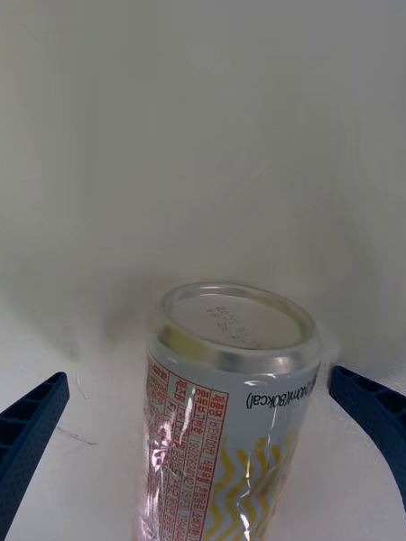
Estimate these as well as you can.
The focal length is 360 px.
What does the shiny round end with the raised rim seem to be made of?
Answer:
Metal
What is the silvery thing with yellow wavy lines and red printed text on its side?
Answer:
A drink can
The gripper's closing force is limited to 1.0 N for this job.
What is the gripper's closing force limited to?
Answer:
1.0 N
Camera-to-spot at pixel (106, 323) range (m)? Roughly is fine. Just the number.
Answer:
0.14
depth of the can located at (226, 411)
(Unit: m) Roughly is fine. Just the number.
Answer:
0.08
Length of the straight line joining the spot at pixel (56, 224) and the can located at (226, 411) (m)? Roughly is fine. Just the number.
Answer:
0.09
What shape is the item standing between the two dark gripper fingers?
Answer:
It is a cylinder with a round end.
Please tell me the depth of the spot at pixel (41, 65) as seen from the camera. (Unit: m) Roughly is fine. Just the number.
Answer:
0.12
